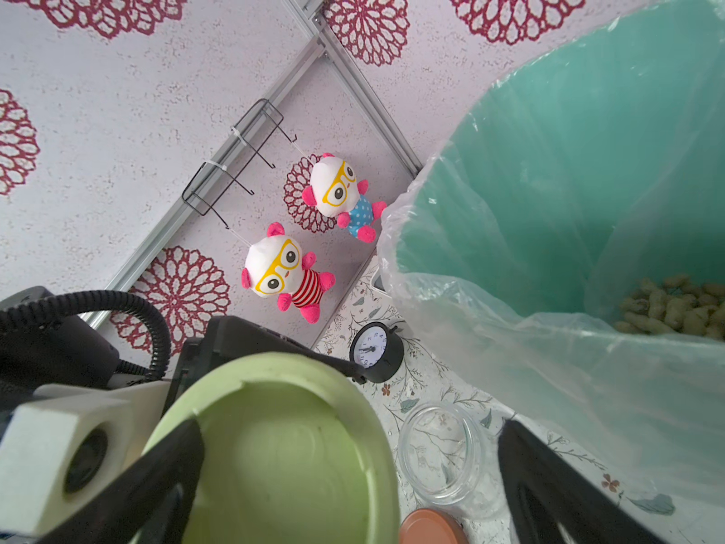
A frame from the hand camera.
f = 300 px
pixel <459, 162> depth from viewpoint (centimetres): 25.6
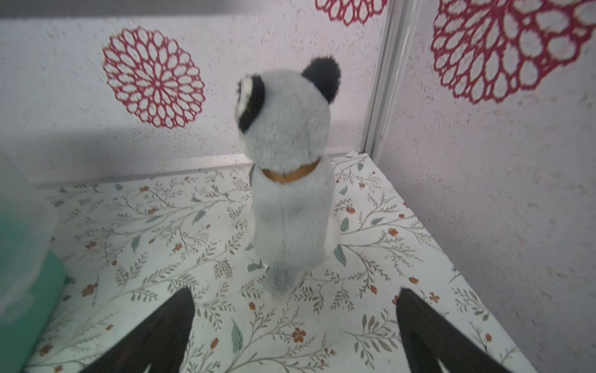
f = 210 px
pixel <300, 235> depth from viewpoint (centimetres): 24.4
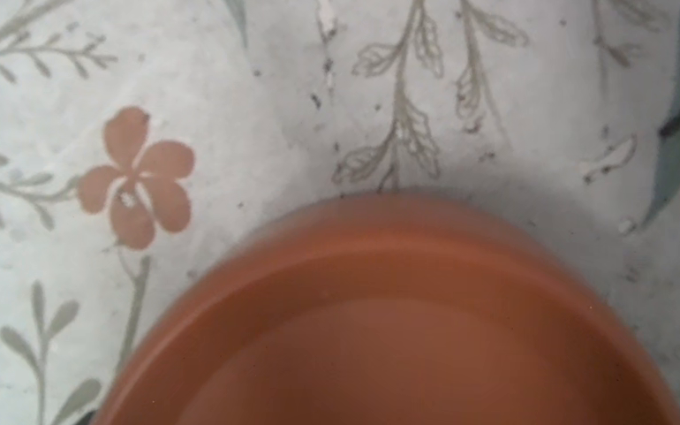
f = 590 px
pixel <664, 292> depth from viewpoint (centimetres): 9.9
